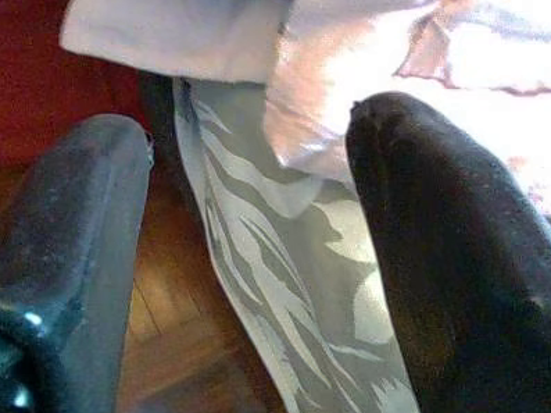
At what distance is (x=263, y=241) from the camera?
12.76 inches

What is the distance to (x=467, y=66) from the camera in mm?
202

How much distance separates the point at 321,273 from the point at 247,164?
0.225 ft

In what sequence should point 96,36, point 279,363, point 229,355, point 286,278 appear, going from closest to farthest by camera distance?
point 96,36, point 286,278, point 279,363, point 229,355

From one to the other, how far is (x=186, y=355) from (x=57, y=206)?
1.826 ft

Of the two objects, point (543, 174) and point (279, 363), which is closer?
point (543, 174)

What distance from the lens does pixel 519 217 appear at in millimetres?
64

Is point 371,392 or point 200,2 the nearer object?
point 200,2

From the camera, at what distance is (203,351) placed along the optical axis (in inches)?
23.34

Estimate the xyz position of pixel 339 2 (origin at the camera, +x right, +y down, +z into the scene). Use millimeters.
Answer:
(22, -71, 198)

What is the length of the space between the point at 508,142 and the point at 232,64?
0.118 m

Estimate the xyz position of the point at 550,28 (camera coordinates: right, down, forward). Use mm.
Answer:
(95, -61, 199)

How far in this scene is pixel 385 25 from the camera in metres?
0.197

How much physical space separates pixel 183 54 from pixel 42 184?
0.198 m

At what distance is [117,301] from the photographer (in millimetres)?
70

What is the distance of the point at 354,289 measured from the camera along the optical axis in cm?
25.3

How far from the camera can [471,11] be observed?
19.1cm

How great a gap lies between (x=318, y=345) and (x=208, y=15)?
0.185 metres

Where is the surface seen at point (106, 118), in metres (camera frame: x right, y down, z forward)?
(-0.027, -0.014, 0.086)

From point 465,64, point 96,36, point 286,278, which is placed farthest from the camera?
point 286,278

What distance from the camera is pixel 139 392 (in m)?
0.575

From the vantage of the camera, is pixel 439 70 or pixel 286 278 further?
pixel 286 278
